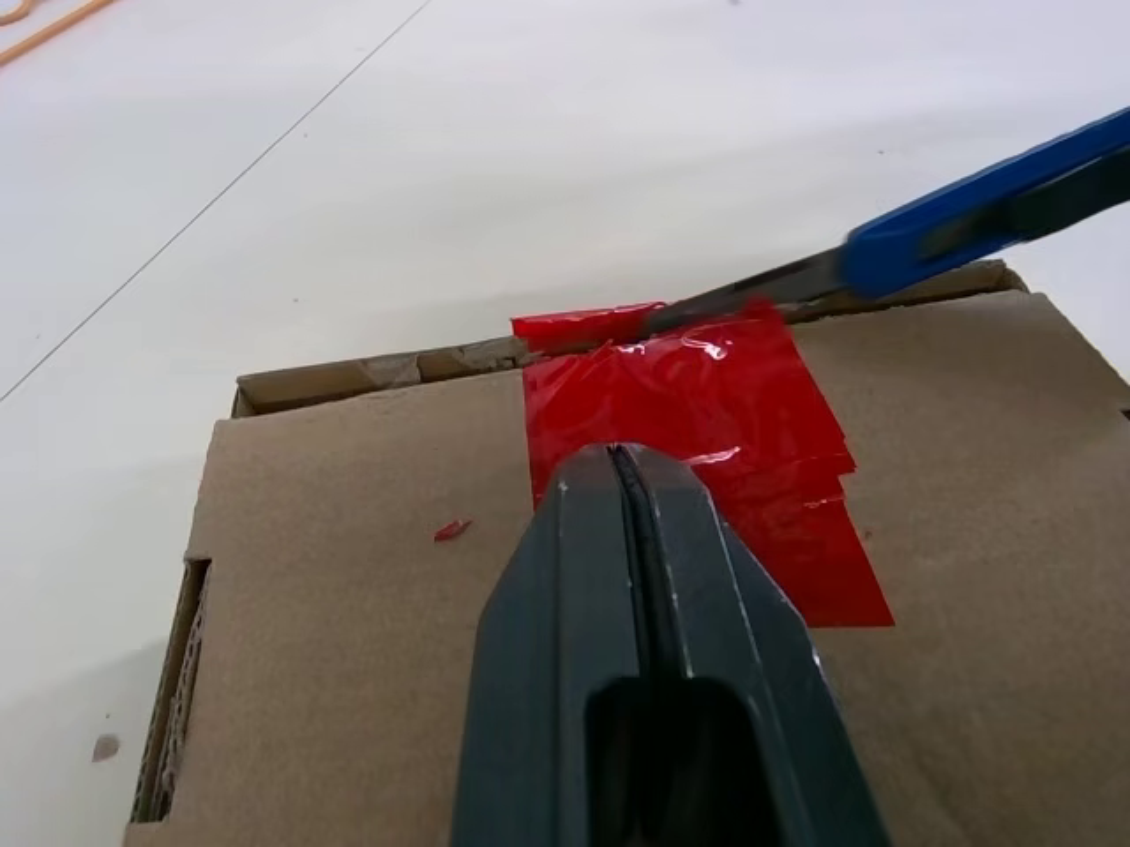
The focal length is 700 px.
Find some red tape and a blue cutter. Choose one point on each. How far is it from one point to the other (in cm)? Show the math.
Red tape: pixel (719, 396), depth ≈ 11.4 cm
Blue cutter: pixel (1026, 198), depth ≈ 11.3 cm
Difference in the image plane ≈ 6.0 cm
Depth difference = 11.4 − 11.3 = 0.1 cm
Straight-line distance = √(difference in the image plane² + depth difference²) = √(6.0² + 0.1²) = 6.0 cm
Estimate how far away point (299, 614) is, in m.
0.096
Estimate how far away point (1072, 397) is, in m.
0.112
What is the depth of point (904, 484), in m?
0.104
